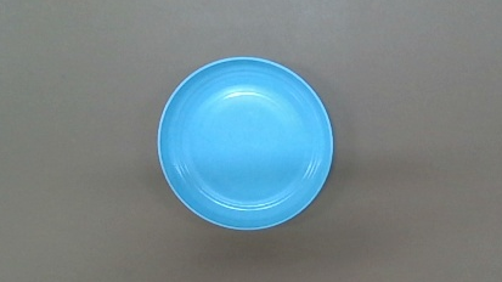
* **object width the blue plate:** 7.7 inches
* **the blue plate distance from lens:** 21.4 inches
